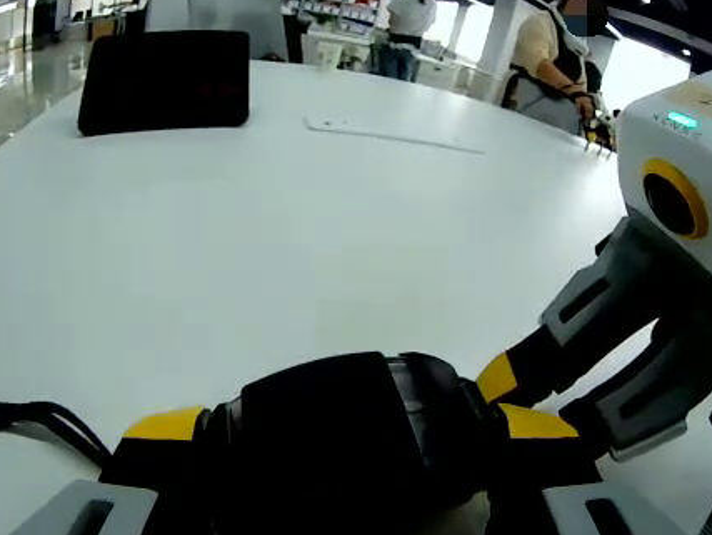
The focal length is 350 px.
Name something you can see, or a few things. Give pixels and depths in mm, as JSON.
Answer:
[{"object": "worktop", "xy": [167, 227], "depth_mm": 238}]

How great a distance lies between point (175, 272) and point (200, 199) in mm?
92

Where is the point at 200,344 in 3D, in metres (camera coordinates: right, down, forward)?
(-0.083, 0.042, 0.174)

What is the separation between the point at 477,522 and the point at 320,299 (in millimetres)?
158

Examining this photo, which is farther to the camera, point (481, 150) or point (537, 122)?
point (537, 122)

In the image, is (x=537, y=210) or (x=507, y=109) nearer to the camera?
(x=537, y=210)

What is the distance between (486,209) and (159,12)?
5.236 meters

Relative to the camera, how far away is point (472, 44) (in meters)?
5.024

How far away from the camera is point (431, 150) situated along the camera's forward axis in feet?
1.655

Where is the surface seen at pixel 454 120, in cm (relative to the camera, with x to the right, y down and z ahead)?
(22.0, -32.6, 71.9)

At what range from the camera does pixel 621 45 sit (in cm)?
365.5

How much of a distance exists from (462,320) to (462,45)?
651.4 cm

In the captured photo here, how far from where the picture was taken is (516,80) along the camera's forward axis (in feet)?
4.090

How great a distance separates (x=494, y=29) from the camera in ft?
15.084

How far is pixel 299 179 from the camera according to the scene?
336 millimetres

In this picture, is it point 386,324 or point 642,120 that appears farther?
point 386,324

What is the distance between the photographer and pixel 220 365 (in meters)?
0.168

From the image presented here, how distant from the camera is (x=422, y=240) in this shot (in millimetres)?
299
